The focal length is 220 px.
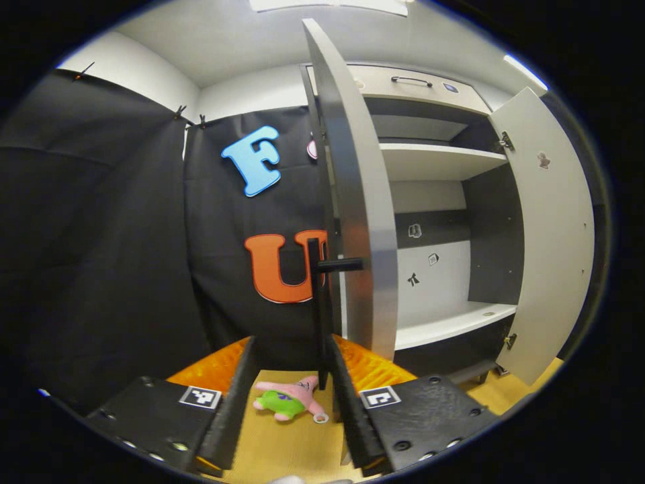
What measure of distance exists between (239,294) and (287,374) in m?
0.45

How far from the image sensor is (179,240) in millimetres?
703

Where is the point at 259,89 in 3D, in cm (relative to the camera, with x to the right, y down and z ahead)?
(-38.2, -119.7, 107.1)

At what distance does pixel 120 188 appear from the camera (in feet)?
1.43

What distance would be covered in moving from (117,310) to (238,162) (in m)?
0.76

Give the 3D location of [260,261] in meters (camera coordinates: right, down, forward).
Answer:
(-0.224, 0.082, 0.751)

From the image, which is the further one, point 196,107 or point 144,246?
point 196,107

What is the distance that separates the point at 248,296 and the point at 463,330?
27.68 inches

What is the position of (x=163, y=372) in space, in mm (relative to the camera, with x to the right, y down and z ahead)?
(-552, 542, 472)

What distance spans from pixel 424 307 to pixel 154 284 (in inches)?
34.61

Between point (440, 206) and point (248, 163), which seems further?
point (248, 163)

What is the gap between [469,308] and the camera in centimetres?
55.9

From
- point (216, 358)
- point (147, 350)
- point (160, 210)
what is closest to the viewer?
point (216, 358)

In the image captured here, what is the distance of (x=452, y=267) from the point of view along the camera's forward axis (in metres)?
0.56

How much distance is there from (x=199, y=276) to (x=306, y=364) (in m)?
0.60

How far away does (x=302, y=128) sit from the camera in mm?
765

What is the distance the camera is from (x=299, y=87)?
41.80 inches

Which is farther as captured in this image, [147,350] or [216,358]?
[147,350]

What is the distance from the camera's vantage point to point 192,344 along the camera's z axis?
0.66 meters

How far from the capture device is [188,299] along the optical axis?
700 millimetres

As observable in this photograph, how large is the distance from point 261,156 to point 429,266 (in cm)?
73.7

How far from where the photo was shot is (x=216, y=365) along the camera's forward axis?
8.5 cm

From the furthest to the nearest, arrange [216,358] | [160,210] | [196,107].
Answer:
1. [196,107]
2. [160,210]
3. [216,358]
